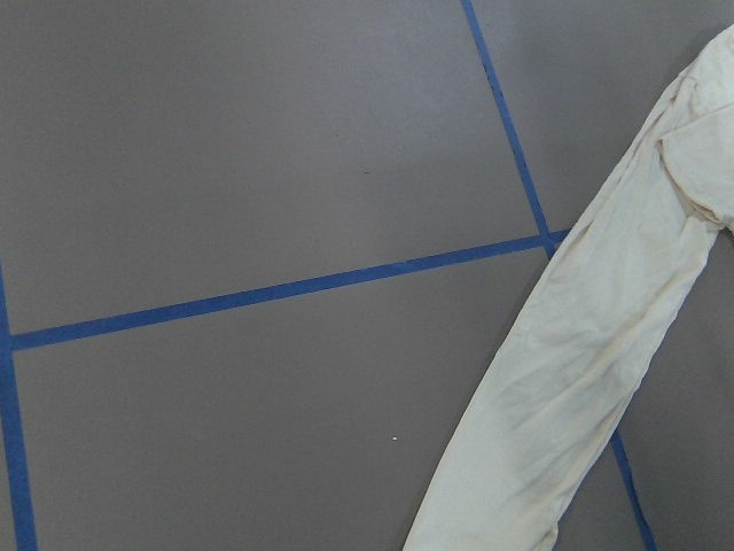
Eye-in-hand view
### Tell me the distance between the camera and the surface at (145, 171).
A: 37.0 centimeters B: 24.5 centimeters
A: 37.0 centimeters

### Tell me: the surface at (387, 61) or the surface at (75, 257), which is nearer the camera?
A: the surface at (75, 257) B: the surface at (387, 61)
A: the surface at (75, 257)

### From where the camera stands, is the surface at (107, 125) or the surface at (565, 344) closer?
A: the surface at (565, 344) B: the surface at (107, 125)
B: the surface at (107, 125)

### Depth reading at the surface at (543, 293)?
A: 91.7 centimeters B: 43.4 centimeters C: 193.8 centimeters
B: 43.4 centimeters

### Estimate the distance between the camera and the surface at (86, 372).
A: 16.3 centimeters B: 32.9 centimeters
B: 32.9 centimeters

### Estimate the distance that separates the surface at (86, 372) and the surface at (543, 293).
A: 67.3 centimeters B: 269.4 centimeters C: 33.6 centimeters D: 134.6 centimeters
C: 33.6 centimeters

